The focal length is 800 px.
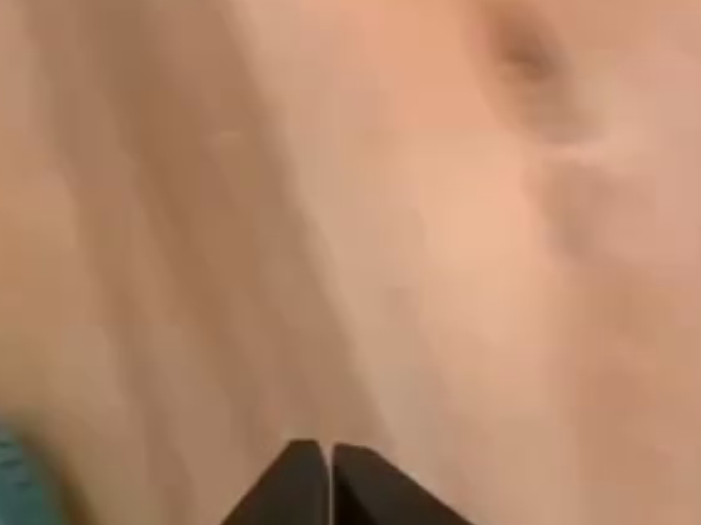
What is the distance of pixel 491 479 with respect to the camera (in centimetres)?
15.0

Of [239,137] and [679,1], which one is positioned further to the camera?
[239,137]

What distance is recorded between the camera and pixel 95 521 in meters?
0.176

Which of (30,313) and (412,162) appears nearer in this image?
(412,162)

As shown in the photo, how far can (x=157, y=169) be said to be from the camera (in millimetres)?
180

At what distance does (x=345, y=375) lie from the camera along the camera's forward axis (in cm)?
16.1

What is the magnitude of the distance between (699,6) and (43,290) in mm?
147

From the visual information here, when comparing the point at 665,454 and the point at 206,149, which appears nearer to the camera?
the point at 665,454

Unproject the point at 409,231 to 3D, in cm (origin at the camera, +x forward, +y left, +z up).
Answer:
(16.0, -1.1, 0.6)

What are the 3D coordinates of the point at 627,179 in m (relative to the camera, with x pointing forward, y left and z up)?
(0.149, -0.048, 0.014)

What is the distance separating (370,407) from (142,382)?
5.3 centimetres

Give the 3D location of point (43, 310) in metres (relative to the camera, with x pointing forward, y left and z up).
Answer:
(0.186, 0.074, -0.011)

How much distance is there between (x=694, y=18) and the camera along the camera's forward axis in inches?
5.86

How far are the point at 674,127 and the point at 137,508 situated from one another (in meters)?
0.132

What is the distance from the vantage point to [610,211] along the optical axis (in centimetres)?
14.9

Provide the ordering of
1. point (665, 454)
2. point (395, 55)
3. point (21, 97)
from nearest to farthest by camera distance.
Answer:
point (665, 454)
point (395, 55)
point (21, 97)

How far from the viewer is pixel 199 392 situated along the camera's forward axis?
170mm

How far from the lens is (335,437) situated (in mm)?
160

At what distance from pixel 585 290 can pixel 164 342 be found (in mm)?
88

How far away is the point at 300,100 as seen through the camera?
0.559 ft

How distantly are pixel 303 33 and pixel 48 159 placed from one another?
6.9cm

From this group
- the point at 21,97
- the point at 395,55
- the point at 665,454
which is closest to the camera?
the point at 665,454

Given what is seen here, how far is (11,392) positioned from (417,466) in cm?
10.1
